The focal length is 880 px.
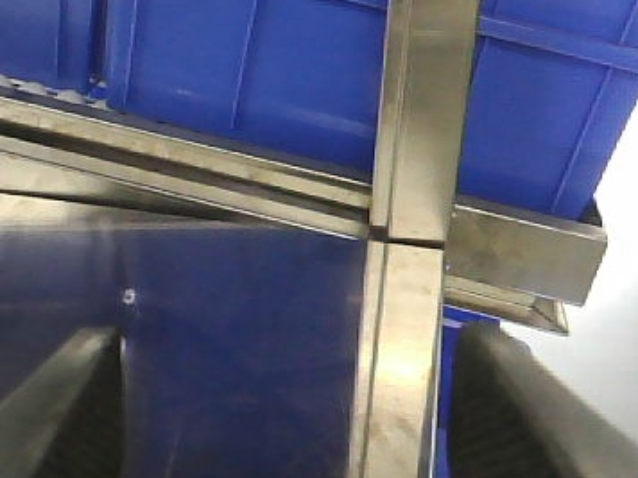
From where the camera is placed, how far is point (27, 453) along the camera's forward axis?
8.5cm

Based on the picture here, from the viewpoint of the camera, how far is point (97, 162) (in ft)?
2.48

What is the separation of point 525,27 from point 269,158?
0.24m

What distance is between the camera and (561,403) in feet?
0.32

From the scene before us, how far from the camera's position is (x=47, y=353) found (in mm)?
567

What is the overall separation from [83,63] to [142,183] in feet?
0.56

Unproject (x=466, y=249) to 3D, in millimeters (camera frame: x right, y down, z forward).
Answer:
(127, 9, 777)

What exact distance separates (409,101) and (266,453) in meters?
0.29

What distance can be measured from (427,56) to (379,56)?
108 millimetres

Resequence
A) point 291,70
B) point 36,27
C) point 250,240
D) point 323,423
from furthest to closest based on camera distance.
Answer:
point 36,27, point 291,70, point 250,240, point 323,423

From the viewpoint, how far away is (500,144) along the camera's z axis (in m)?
0.77

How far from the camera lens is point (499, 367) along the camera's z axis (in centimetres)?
10.6

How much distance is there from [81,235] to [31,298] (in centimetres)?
8.9

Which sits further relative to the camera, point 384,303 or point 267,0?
point 267,0

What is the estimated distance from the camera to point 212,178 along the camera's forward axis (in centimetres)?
77.0

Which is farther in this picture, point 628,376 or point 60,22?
point 628,376

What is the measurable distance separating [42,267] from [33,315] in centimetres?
6.2

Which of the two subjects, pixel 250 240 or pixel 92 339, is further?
pixel 250 240

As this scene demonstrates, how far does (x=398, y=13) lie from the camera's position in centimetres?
63.2

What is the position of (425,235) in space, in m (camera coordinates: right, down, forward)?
(0.085, -0.003, 0.714)

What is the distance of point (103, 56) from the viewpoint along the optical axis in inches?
33.31

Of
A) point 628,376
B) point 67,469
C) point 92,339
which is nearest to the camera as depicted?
point 67,469

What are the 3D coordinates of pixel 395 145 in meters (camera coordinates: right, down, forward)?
(0.058, -0.072, 0.682)
